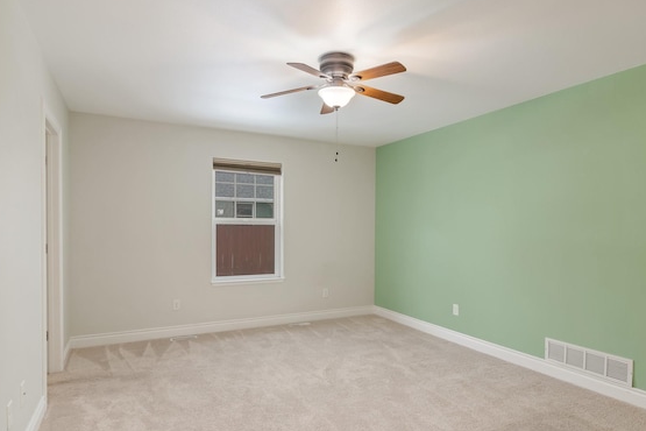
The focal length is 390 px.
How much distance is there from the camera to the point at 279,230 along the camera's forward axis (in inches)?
205

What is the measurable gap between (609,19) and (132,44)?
113 inches

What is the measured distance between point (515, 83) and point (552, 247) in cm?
146

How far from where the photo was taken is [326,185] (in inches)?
214

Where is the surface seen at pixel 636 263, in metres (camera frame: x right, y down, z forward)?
(2.32, 0.36, 2.88)

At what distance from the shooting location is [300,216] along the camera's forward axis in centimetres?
525

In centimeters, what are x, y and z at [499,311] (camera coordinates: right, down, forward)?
(178, 97, 388)

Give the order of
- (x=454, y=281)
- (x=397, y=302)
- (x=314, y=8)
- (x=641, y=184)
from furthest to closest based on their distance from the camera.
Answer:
(x=397, y=302) → (x=454, y=281) → (x=641, y=184) → (x=314, y=8)

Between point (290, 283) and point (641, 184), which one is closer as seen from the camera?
point (641, 184)

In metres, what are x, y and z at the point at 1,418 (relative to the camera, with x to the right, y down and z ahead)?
(-1.47, 0.93, 1.72)

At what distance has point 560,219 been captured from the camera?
3.39 meters

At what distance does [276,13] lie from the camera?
2151mm

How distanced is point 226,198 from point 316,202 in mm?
1219

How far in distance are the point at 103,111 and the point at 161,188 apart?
3.18ft

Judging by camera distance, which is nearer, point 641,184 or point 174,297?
point 641,184

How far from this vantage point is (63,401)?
276cm

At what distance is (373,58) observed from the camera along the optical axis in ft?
9.01

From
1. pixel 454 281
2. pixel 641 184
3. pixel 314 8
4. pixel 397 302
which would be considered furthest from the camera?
pixel 397 302

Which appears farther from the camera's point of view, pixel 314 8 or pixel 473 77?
pixel 473 77

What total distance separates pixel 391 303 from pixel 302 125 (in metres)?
2.71

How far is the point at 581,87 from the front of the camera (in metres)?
3.23

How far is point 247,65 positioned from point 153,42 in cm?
64

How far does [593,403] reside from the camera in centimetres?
284
